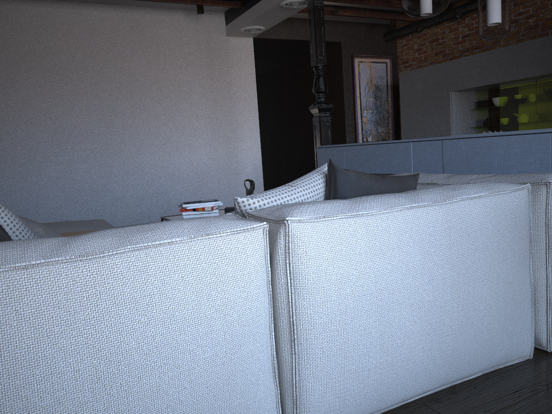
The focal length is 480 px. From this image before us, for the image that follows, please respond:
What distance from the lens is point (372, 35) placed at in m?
7.65

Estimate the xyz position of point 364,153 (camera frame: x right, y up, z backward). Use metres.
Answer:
(0.77, 0.49, -4.18)

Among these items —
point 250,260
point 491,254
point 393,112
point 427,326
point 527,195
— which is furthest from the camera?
point 393,112

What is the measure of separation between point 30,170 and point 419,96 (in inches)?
201

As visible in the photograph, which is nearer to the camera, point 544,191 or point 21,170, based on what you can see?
point 544,191

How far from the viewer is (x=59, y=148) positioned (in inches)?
225

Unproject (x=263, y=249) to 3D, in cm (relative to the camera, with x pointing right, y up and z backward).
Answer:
(-3, -10, -124)

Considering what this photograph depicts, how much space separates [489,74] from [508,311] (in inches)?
186

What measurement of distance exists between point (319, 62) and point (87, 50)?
9.36ft

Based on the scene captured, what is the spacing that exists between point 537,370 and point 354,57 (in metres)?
6.49

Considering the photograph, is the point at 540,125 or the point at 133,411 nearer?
the point at 133,411

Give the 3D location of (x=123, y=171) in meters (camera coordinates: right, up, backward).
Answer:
(-1.93, 0.49, -6.06)

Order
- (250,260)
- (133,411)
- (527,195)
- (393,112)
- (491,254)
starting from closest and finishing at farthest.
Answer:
(133,411)
(250,260)
(491,254)
(527,195)
(393,112)

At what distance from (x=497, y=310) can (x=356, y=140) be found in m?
6.22

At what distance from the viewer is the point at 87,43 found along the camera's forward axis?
5.75 metres

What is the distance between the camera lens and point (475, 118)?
21.0 feet

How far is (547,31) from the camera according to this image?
18.5 feet

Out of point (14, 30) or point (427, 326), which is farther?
point (14, 30)

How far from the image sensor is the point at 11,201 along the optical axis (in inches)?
217

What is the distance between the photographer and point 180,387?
1.11 m

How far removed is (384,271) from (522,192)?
2.26 feet

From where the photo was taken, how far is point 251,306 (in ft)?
3.98

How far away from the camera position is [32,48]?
5493mm
